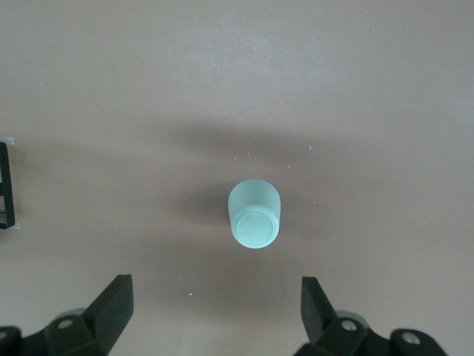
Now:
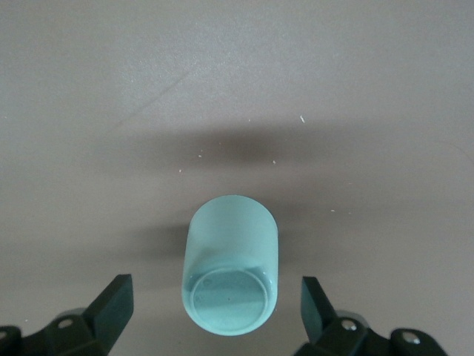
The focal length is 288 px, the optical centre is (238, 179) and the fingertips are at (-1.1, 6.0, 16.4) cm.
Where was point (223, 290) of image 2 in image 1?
[253, 222]
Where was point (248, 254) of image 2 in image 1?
[269, 208]
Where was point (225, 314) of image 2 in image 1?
[252, 235]
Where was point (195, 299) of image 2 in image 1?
[239, 225]
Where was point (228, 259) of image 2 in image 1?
[259, 208]
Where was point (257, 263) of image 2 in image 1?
[272, 213]
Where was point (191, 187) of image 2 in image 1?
[238, 169]
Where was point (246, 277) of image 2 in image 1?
[266, 218]
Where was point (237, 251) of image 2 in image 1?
[264, 205]
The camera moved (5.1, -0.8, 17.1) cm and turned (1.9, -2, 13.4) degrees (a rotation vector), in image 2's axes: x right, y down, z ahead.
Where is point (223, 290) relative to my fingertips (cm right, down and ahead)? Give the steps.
Match in image 1: (253, 222)
Lens distortion: small
Without the rotation = (253, 222) rotated by (-1.9, 2, -13.4) degrees = (274, 226)
Shift in y = 226 − 290 = -64 px
Pixels from centre = 226 − 179 = 47 px
Depth = (focal length × move down − pixels from centre × move ahead) ÷ shift = (288 × (-0.8) − 47 × 17.1) ÷ (-64) = (-230.4 − 803.7) ÷ (-64) = -1034.1 ÷ (-64) = 16.2 cm
Right of the camera = (x − centre x) × depth ÷ focal length = (223 − 238) × 16.2 ÷ 288 = -0.8 cm
Down from the camera = (y − centre y) × depth ÷ focal length = (290 − 179) × 16.2 ÷ 288 = 6.2 cm
From the fingertips = (right, down, depth) − fingertips = (-0.8, 6.2, 16.2) − (-1.1, 6.0, 16.4) = (0.3, 0.2, -0.2) cm
Would the fingertips close on that exact spot? yes
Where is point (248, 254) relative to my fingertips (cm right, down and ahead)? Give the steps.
Match in image 1: (269, 208)
Lens distortion: small
Without the rotation = (269, 208) rotated by (-1.9, 2, -13.4) degrees = (286, 209)
Shift in y = 209 − 254 = -45 px
Pixels from centre = 209 − 179 = 30 px
Depth = (focal length × move down − pixels from centre × move ahead) ÷ shift = (288 × (-0.8) − 30 × 17.1) ÷ (-45) = (-230.4 − 513) ÷ (-45) = -743.4 ÷ (-45) = 16.5 cm
Right of the camera = (x − centre x) × depth ÷ focal length = (248 − 238) × 16.5 ÷ 288 = 0.6 cm
Down from the camera = (y − centre y) × depth ÷ focal length = (254 − 179) × 16.5 ÷ 288 = 4.3 cm
From the fingertips = (right, down, depth) − fingertips = (0.6, 4.3, 16.5) − (-1.1, 6.0, 16.4) = (1.7, -1.7, 0.1) cm
Would the fingertips close on that exact spot? maybe
